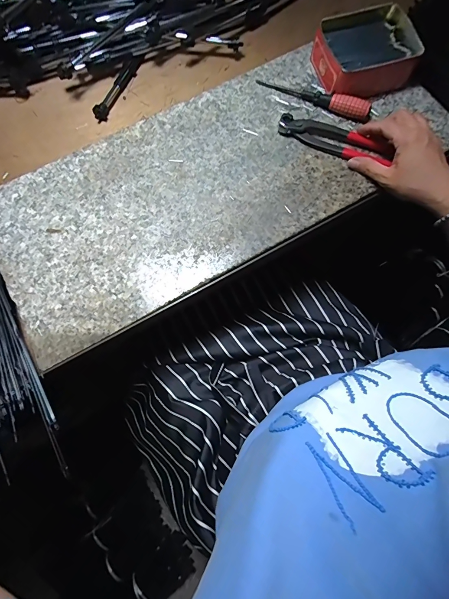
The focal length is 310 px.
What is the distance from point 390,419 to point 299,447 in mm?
74

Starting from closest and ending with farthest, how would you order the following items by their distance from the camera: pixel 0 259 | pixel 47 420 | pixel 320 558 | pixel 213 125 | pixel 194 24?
pixel 320 558 < pixel 47 420 < pixel 0 259 < pixel 213 125 < pixel 194 24

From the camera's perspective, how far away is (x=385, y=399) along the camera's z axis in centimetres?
25.2

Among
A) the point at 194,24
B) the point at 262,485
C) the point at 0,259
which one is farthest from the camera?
the point at 194,24

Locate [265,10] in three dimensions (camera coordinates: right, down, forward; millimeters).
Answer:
(66, -468, 503)

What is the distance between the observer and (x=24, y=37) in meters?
0.481

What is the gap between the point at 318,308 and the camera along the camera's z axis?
0.539 metres

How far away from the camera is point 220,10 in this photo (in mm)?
500

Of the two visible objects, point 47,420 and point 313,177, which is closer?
point 47,420

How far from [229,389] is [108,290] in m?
0.243

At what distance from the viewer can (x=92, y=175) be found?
0.420 m

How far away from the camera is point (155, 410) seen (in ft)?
1.615

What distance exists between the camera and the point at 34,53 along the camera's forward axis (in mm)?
464

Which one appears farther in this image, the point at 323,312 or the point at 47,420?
the point at 323,312

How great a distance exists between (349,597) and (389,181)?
1.326 feet

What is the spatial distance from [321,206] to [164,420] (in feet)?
1.262

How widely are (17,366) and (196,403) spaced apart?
233 mm

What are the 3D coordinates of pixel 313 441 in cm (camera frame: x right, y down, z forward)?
(6.6, 10.4, 22.9)

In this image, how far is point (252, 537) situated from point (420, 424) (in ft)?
0.469

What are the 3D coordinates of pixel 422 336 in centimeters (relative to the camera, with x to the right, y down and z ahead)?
(77.3, 14.3, 121.1)

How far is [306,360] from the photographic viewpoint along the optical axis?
485 mm

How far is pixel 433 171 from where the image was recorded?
0.362m

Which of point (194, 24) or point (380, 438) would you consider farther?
point (194, 24)
